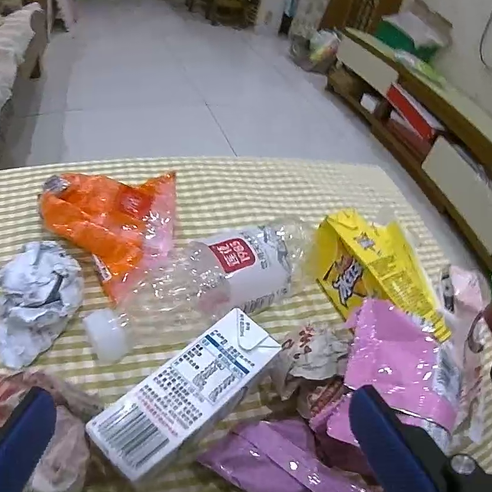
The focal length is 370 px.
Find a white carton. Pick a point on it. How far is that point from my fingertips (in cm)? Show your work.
Where the fingertips would meet: pixel (203, 381), depth ≈ 13.1 cm
White carton: pixel (204, 381), depth ≈ 18.2 cm
Forward = object depth − fingertip depth = 18.2 − 13.1 = 5.1 cm
Right of the fingertips ≈ 0.0 cm
Down from the fingertips ≈ 1.4 cm
Straight-line distance = √(forward² + right² + down²) = √(5.1² + 0.0² + 1.4²) = 5.3 cm
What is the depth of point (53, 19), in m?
1.919
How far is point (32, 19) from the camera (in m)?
1.017
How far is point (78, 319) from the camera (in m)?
0.247
